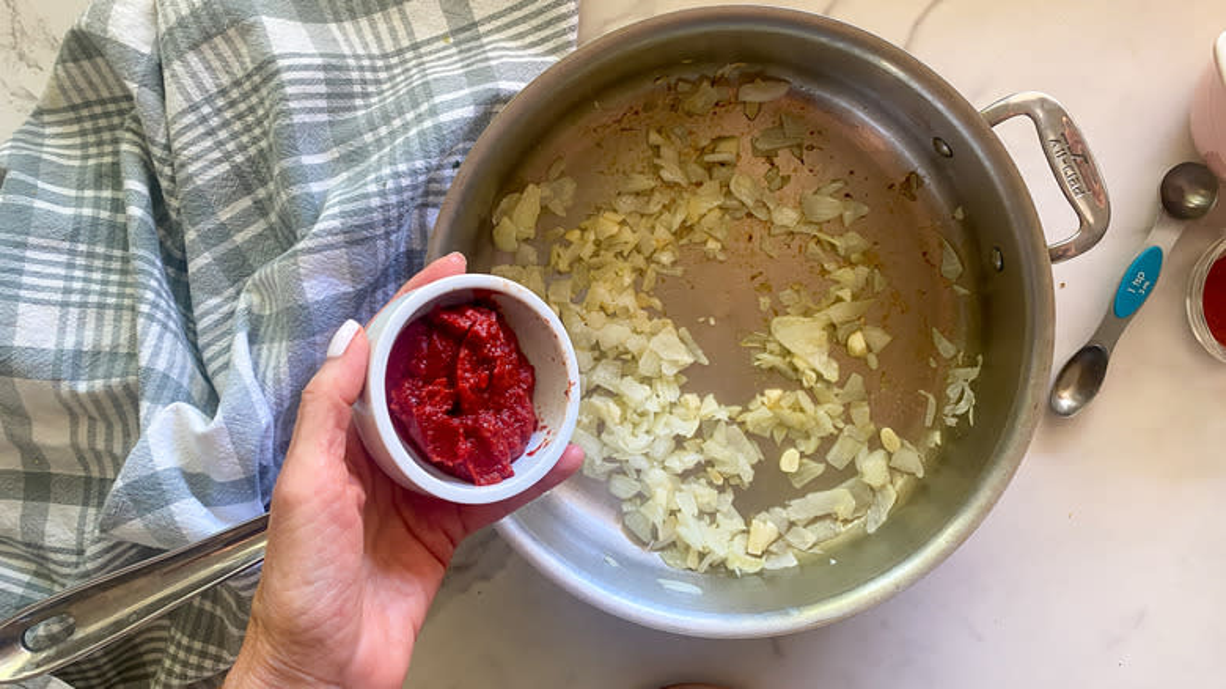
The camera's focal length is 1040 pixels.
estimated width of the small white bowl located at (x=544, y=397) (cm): 8.0
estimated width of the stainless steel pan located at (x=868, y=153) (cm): 27.0
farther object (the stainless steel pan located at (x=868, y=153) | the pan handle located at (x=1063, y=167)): stainless steel pan
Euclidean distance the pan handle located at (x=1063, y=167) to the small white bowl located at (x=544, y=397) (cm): 22.7
